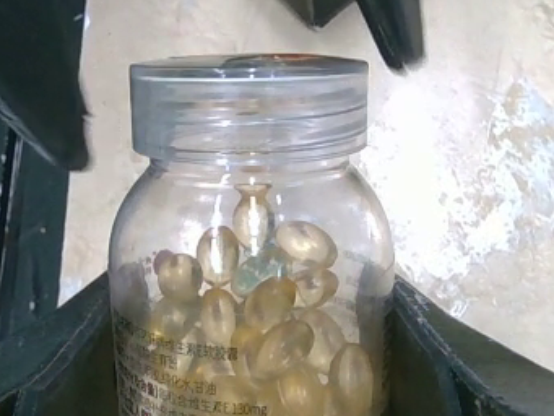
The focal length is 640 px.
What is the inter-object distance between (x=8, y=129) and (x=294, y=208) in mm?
345

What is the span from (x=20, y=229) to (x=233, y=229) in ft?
1.02

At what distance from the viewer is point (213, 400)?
98 mm

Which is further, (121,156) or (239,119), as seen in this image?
(121,156)

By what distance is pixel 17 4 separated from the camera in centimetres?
16.2

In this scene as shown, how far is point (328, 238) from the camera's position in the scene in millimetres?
98

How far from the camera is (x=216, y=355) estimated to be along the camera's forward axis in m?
0.10

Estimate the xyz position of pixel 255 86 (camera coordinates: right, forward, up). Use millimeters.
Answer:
(-3, 90, 17)

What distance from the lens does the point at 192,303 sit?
0.10 m

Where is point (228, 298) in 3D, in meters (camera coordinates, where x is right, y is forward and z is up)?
(-0.007, 0.095, -0.013)

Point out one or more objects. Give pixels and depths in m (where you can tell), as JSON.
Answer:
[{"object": "pills", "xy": [265, 291], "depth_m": 0.095}, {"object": "clear cap", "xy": [249, 101]}]

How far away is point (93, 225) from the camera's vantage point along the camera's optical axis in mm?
366

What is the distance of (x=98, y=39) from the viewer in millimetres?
413

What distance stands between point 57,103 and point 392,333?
0.11m

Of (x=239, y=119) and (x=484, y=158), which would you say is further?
(x=484, y=158)

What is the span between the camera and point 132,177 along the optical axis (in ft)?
1.23

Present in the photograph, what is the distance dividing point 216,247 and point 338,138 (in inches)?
0.97

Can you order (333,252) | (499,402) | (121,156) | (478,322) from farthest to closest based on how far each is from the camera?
1. (121,156)
2. (478,322)
3. (333,252)
4. (499,402)
